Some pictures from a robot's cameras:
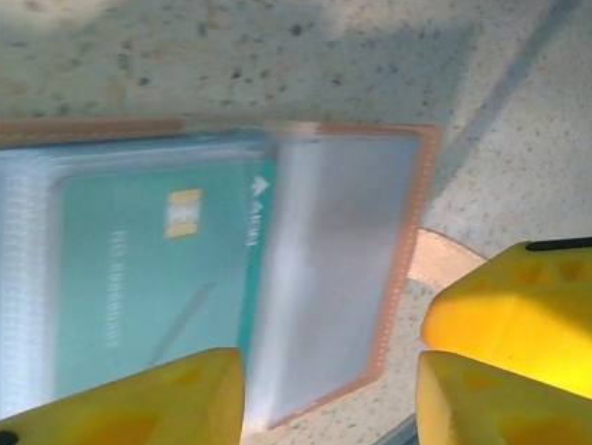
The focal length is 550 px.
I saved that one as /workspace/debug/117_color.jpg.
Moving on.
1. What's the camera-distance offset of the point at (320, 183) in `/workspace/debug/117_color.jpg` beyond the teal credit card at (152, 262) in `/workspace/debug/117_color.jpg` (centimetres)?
Around 3.7 centimeters, I think.
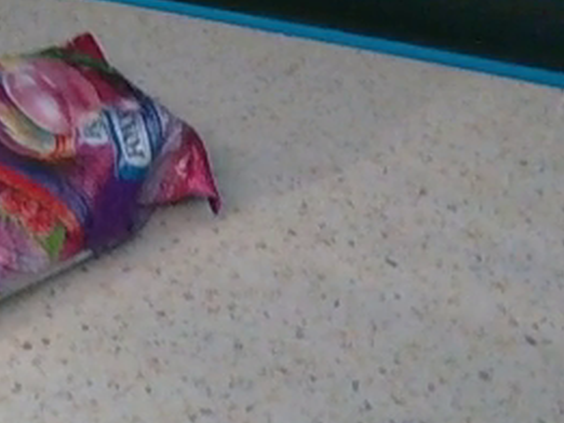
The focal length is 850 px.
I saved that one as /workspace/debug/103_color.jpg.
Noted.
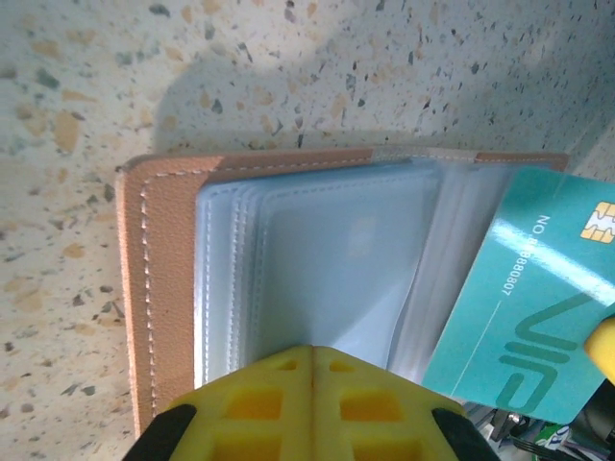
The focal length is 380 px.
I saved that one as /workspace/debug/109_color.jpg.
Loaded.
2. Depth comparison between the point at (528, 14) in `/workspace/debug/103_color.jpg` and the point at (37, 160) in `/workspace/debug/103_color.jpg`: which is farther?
The point at (528, 14) in `/workspace/debug/103_color.jpg` is the more distant one.
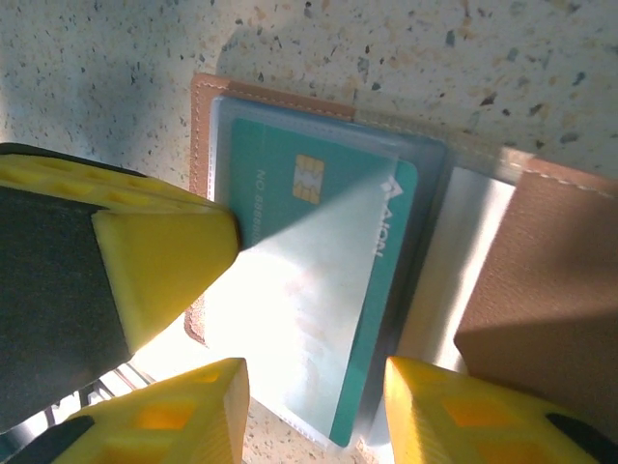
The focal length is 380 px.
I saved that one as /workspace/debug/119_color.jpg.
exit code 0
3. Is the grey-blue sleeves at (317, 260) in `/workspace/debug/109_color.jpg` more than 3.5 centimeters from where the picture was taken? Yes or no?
yes
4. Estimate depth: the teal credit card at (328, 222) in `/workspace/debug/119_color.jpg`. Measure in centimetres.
It's about 9.3 centimeters away.
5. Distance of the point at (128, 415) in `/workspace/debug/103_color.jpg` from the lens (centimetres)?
26.0 centimeters.
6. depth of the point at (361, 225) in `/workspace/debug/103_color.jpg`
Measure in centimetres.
Approximately 34.6 centimeters.
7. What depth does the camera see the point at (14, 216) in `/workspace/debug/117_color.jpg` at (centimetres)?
10.0 centimeters from the camera.
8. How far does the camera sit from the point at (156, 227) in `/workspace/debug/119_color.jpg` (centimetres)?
8.6 centimeters from the camera.
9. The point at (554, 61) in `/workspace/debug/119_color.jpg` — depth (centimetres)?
About 7.1 centimeters from the camera.
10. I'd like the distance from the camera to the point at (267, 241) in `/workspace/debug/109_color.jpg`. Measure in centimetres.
Approximately 7.1 centimeters.
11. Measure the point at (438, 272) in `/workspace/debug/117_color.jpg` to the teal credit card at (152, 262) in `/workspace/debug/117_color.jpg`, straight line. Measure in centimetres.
Close to 12.4 centimeters.
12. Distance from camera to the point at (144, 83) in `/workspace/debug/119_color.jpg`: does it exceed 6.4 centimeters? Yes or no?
yes
